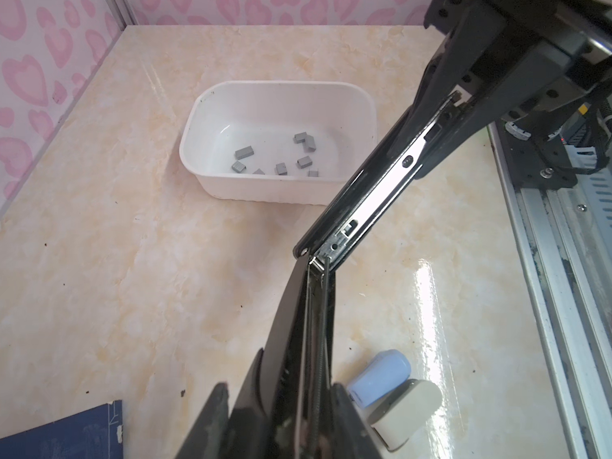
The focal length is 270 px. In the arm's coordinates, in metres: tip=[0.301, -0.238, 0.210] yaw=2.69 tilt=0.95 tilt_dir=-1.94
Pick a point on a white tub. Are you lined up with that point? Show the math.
White tub: pixel (276, 90)
Going straight down, the gripper lands at: (273, 401)
Error right in the image ≈ -0.011 m
Error up in the image ≈ 0.365 m
Image right, in the arm's axes = (cos(yaw), sin(yaw)) = (cos(2.69), sin(2.69)) = (-0.900, 0.436)
Image up, in the arm's axes = (-sin(yaw), cos(yaw)) = (-0.436, -0.900)
Move = error right × image right + error up × image up = -0.011 × (-0.900, 0.436) + 0.365 × (-0.436, -0.900) = (-0.149, -0.333) m
Goal = tip + move = (0.301, -0.238) + (-0.149, -0.333) = (0.152, -0.571) m
Length of the move = √((-0.149)² + (-0.333)²) = 0.365 m
Lined up (within 0.02 m)? 0.365 ≥ 0.02, so no
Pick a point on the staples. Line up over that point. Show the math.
Staples: pixel (244, 151)
Going straight down, the gripper lands at: (273, 401)
Error right in the image ≈ -0.064 m
Error up in the image ≈ 0.307 m
Image right, in the arm's axes = (cos(yaw), sin(yaw)) = (cos(2.69), sin(2.69)) = (-0.900, 0.436)
Image up, in the arm's axes = (-sin(yaw), cos(yaw)) = (-0.436, -0.900)
Move = error right × image right + error up × image up = -0.064 × (-0.900, 0.436) + 0.307 × (-0.436, -0.900) = (-0.076, -0.304) m
Goal = tip + move = (0.301, -0.238) + (-0.076, -0.304) = (0.225, -0.542) m
Length of the move = √((-0.076)² + (-0.304)²) = 0.313 m
Lined up before the move (within 0.02 m)? 0.313 ≥ 0.02, so no
